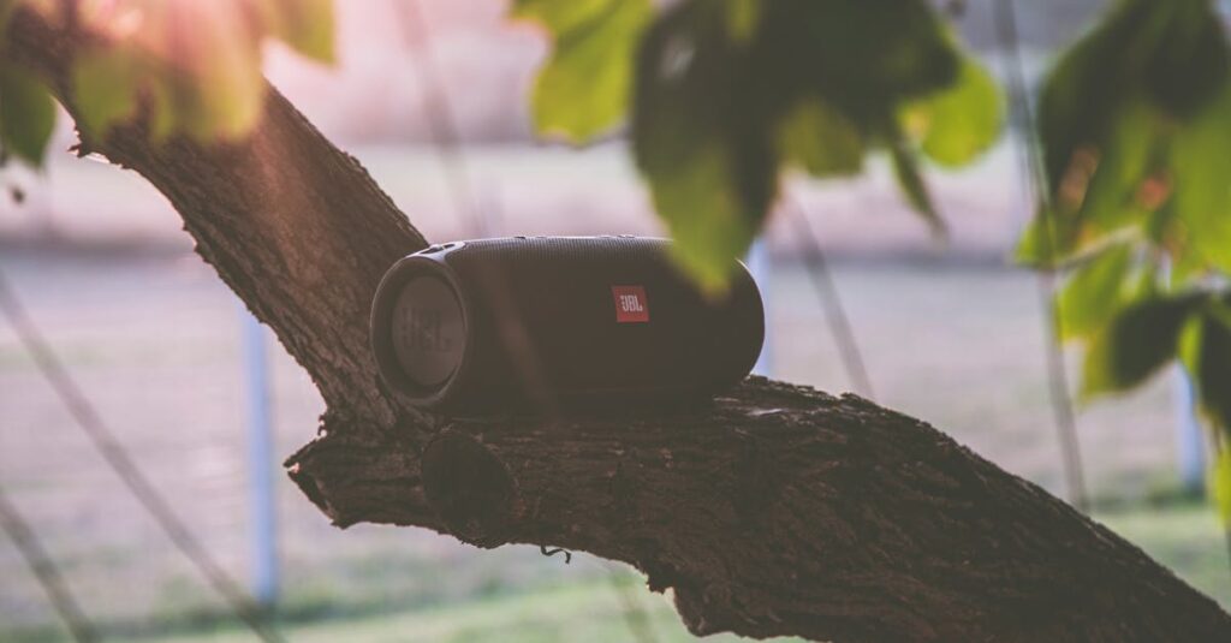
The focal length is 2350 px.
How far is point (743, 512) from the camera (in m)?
1.708
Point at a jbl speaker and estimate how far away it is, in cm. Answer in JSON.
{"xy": [559, 326], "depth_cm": 167.6}
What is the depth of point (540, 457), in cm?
171.7
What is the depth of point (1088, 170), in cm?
108.7
